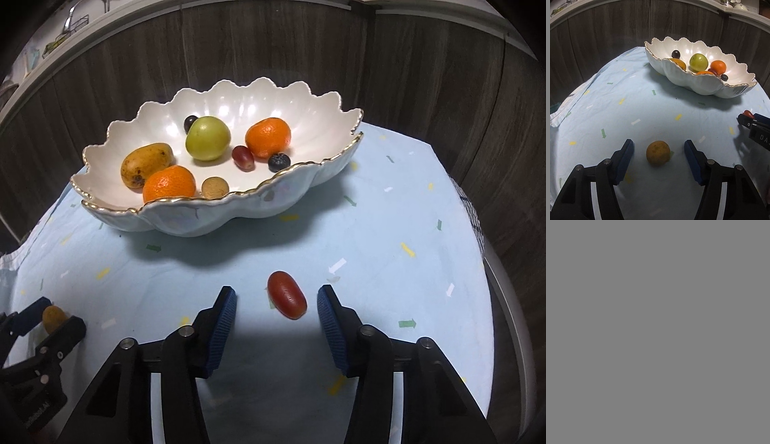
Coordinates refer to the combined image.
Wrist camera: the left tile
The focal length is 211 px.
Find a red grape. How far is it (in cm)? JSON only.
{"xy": [286, 299], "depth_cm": 11.3}
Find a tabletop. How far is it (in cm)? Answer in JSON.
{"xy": [375, 239], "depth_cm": 15.0}
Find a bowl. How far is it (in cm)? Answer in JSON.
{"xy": [238, 208], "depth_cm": 10.6}
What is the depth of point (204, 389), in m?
0.087
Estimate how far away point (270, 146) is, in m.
0.187
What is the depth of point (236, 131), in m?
0.256
